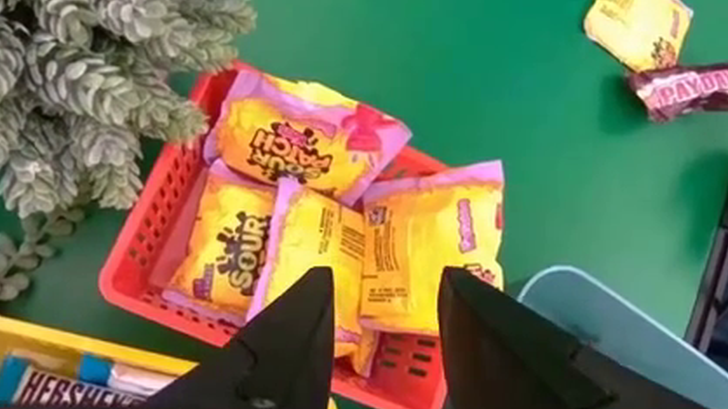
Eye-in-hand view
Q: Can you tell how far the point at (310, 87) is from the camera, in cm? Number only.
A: 23.0
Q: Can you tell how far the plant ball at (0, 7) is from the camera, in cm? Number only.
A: 14.9
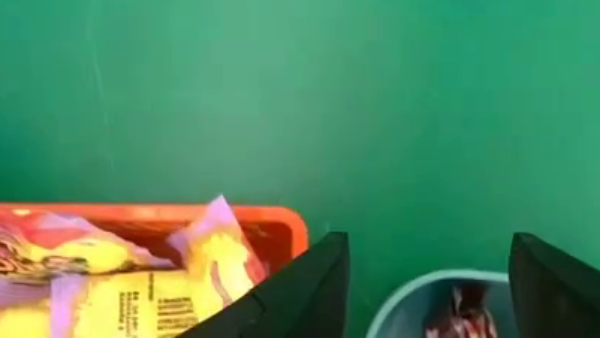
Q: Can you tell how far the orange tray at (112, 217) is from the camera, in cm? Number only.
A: 15.7
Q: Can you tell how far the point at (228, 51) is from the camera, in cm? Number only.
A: 22.4
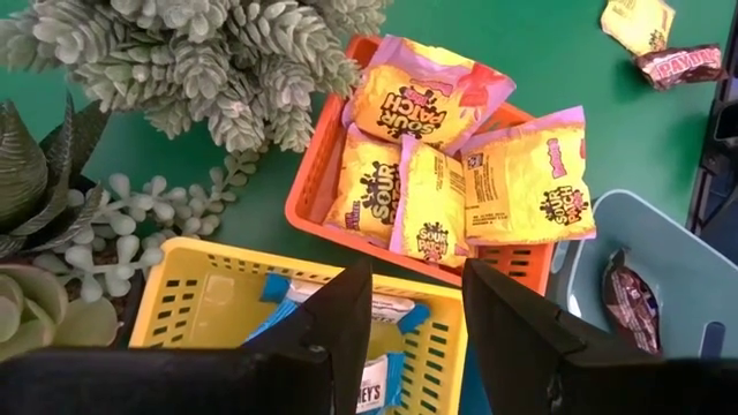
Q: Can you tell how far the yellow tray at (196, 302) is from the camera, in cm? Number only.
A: 20.5
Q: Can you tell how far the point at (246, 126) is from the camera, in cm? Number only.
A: 14.1
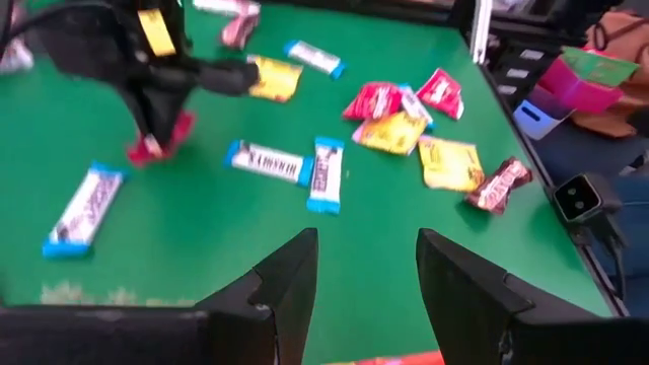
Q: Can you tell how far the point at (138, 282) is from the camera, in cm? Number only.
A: 26.4
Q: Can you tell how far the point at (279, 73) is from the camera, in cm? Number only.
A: 45.4
